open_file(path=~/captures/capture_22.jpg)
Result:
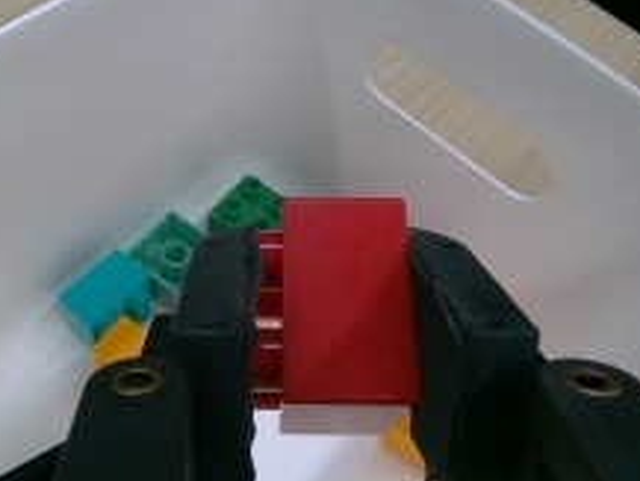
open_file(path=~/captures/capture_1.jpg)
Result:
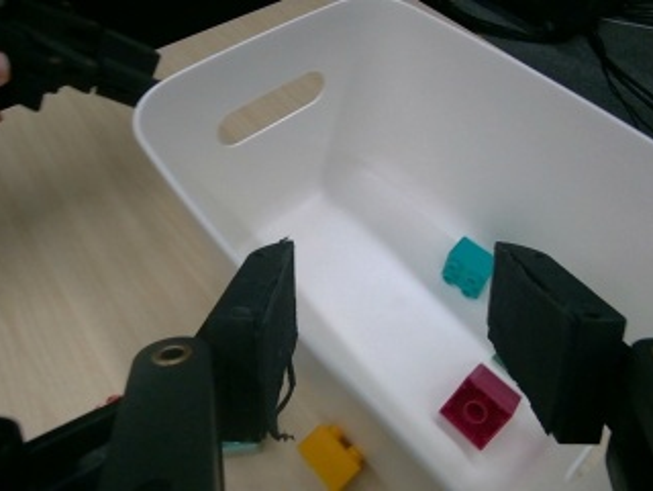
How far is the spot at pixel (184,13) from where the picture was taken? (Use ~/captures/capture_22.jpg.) Approximately 8.4 inches
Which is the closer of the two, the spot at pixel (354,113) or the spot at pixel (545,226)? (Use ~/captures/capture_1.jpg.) The spot at pixel (545,226)
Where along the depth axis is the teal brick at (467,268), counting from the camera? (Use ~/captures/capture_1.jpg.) Approximately 11.5 inches
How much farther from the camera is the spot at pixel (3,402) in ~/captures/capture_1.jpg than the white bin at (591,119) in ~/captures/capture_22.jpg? 3.4 inches
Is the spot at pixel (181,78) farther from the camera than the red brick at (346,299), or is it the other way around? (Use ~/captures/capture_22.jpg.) The spot at pixel (181,78)
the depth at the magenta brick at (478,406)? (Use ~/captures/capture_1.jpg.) Approximately 10.0 inches
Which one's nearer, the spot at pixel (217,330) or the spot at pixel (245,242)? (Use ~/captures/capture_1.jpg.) The spot at pixel (217,330)
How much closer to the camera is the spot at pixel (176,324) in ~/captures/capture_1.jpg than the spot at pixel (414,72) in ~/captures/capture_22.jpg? 3.1 inches
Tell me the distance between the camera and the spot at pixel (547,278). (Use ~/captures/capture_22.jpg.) Approximately 9.9 inches
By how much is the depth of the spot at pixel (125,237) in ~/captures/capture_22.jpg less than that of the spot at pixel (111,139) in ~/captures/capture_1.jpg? 5.5 inches
